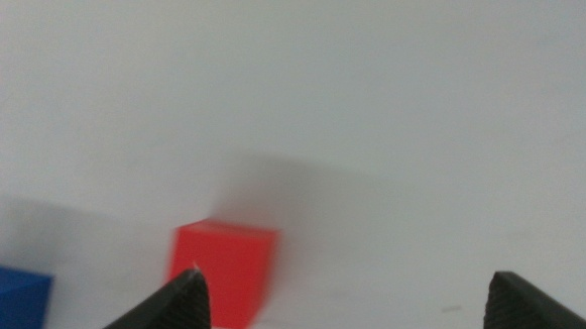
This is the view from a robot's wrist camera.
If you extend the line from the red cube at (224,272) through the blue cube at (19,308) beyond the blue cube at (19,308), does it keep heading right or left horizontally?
left
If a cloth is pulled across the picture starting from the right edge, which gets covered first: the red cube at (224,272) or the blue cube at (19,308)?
the red cube
